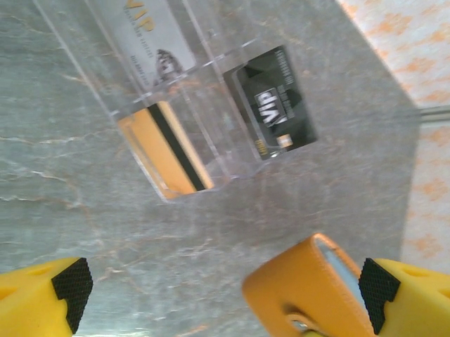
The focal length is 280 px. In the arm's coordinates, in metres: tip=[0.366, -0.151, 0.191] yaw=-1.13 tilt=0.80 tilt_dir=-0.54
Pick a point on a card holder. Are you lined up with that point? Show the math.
Card holder: at (309, 288)
Where the gripper would land, going straight down: (88, 206)
Error right in the picture ≈ 0.105 m
Error up in the picture ≈ -0.052 m
Picture right, in the arm's axes = (cos(yaw), sin(yaw)) = (cos(-1.13), sin(-1.13)) = (0.427, -0.904)
Picture up, in the arm's axes = (-sin(yaw), cos(yaw)) = (0.904, 0.427)
Move = error right · picture right + error up · picture up = 0.105 · (0.427, -0.904) + (-0.052) · (0.904, 0.427) = (-0.002, -0.117) m
New position = tip + move = (0.366, -0.151) + (-0.002, -0.117) = (0.364, -0.268) m
Length of the move = √((-0.002)² + (-0.117)²) = 0.117 m
Lined up (within 0.02 m)? 0.117 ≥ 0.02, so no
